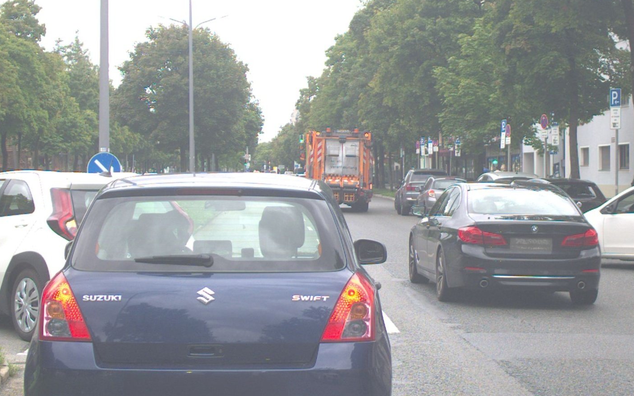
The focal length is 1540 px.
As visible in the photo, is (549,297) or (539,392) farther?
(549,297)

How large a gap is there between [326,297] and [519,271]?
1011 cm

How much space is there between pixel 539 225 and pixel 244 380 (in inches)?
414

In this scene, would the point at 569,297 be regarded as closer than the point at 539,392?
No

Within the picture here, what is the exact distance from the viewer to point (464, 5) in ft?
194

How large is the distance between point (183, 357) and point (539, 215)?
10938 mm

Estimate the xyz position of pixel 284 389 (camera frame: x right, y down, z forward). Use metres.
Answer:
(-0.14, 0.82, 6.65)

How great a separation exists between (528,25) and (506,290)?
2409 cm

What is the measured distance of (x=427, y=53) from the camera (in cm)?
6168

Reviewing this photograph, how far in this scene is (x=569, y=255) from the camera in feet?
54.8

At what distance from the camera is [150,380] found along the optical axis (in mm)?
6649

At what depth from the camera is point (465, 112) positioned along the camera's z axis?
2150 inches

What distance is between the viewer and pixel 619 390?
11.1m

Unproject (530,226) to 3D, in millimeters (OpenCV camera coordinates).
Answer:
(2280, 302, 16488)

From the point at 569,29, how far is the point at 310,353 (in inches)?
1221

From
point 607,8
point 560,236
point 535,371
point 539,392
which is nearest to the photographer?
point 539,392

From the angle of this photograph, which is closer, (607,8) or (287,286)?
(287,286)

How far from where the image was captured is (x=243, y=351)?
6.69 meters

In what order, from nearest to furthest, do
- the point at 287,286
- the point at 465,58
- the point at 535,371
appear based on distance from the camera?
the point at 287,286
the point at 535,371
the point at 465,58

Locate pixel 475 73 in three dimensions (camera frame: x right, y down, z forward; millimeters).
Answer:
(5622, -4394, 54567)

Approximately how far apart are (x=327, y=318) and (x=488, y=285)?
10.2 m

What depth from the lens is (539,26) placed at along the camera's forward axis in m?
39.9

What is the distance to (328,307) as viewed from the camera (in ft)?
22.1
